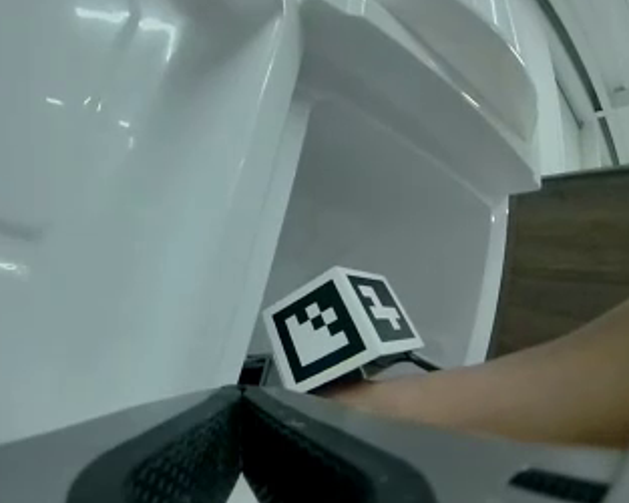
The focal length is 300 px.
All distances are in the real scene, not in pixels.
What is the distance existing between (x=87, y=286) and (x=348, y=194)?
263 mm

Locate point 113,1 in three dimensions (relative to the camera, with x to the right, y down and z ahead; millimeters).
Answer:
(-73, -101, 80)

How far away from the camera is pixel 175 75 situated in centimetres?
11.4

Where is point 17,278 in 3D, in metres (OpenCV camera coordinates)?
(-0.097, 0.010, 0.069)

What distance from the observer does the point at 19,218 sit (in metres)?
0.068

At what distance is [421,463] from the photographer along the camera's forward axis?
6.6 cm

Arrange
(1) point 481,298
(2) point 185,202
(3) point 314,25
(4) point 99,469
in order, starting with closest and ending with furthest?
(4) point 99,469 < (2) point 185,202 < (3) point 314,25 < (1) point 481,298

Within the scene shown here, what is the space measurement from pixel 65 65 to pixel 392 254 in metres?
0.350

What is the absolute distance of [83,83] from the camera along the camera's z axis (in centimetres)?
7.9

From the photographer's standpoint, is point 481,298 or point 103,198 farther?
point 481,298

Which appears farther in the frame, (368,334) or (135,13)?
(368,334)

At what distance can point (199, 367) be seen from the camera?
0.433 feet

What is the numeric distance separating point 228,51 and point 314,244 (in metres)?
0.261

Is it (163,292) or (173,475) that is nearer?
(173,475)

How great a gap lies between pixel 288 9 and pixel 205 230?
0.426 ft

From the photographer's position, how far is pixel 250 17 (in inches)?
5.21

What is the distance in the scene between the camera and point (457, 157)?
269mm

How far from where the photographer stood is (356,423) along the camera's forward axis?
8.5 centimetres

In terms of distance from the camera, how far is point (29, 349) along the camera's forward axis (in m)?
0.073

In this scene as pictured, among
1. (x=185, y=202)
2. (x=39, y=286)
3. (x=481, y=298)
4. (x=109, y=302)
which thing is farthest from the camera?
(x=481, y=298)

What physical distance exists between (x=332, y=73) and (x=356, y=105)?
1.17 inches

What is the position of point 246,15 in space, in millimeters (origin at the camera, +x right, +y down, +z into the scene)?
(-29, -124, 131)

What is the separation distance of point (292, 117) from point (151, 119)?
3.54 inches
